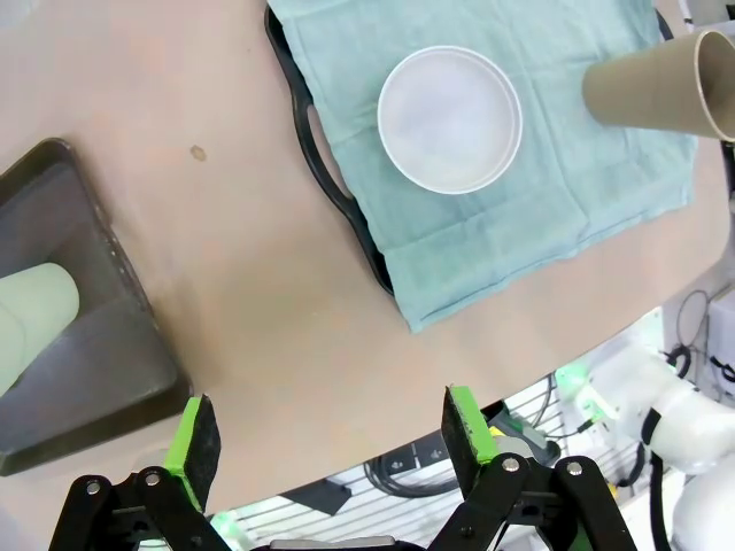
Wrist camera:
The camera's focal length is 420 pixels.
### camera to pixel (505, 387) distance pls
42.9 centimeters, roughly.

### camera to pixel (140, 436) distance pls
39.3 centimeters, roughly.

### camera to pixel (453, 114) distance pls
31.7 centimeters, roughly.

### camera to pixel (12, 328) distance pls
22.2 centimeters, roughly.

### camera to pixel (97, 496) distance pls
7.8 centimeters, roughly.

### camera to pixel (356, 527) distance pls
64.8 centimeters, roughly.

